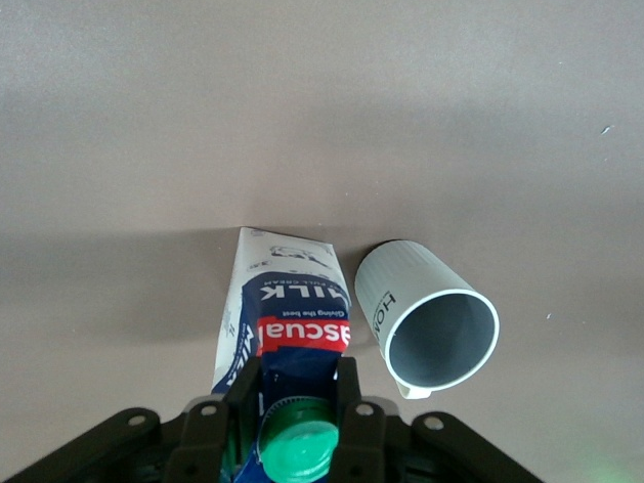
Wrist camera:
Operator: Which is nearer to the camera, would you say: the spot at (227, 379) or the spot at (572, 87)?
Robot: spot at (227, 379)
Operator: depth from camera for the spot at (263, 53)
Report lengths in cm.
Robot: 27.2
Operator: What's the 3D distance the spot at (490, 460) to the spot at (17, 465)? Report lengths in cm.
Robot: 43.8
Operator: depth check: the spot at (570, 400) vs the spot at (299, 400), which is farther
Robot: spot at (570, 400)
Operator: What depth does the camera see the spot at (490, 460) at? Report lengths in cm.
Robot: 9.3
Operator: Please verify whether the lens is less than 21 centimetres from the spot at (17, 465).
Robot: no
